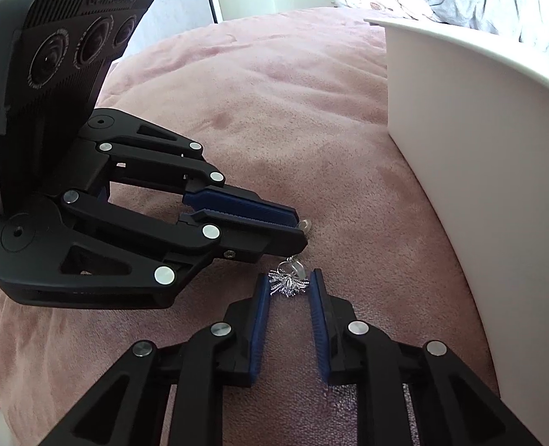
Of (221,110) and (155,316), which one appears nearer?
(155,316)

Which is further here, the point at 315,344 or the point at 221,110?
the point at 221,110

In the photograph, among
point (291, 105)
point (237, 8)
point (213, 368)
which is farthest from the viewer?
point (237, 8)

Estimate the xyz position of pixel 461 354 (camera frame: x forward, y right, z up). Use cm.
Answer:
(7.5, 7.5, -5.5)

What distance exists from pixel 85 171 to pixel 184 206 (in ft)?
0.24

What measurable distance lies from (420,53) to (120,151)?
0.505 feet

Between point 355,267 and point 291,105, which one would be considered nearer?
point 355,267

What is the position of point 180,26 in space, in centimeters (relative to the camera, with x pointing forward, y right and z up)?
(115.5, -59.7, 118.2)

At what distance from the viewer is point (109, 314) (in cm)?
11.5

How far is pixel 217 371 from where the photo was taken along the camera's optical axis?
2.65 inches

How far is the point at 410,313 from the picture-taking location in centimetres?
9.2

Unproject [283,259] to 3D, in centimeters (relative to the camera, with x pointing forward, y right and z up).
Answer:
(12.3, 0.4, -1.8)

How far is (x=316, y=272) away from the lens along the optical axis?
110 mm

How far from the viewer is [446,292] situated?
0.09 meters

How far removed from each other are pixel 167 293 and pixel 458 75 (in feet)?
0.43

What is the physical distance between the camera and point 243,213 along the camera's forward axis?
5.05 inches

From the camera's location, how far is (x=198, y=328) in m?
0.11

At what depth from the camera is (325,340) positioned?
77mm

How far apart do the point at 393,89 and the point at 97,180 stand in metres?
0.19

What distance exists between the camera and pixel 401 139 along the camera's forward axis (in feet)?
0.52

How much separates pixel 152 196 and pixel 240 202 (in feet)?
0.27

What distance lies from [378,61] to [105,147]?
34.1 cm

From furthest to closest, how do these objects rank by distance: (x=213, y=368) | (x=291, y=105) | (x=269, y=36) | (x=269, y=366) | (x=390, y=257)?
(x=269, y=36) > (x=291, y=105) > (x=390, y=257) > (x=269, y=366) > (x=213, y=368)
